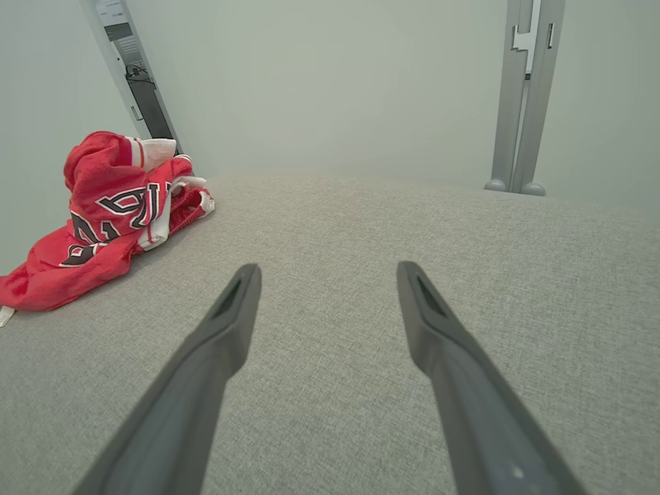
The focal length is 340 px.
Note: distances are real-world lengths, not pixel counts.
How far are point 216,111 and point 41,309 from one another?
30.39 inches

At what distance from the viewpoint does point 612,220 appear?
0.305m

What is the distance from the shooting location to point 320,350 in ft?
0.728

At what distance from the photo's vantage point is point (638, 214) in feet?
1.034

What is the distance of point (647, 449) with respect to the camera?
149 mm

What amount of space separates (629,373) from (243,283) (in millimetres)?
207

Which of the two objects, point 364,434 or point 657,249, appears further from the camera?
point 657,249

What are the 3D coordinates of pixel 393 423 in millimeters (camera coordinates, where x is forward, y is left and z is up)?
(177, -33, -92)

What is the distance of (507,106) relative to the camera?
1.932 feet

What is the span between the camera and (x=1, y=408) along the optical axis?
0.244 metres

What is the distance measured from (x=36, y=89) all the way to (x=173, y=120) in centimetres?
43.2

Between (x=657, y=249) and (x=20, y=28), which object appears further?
(x=20, y=28)

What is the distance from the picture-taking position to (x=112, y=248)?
33.0 centimetres

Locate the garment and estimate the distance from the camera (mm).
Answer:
[103, 219], 328 mm

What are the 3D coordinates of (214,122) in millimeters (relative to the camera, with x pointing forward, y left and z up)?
(973, 340, 368)

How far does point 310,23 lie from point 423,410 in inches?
29.35

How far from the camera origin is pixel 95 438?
0.677 ft

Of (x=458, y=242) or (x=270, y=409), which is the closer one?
(x=270, y=409)
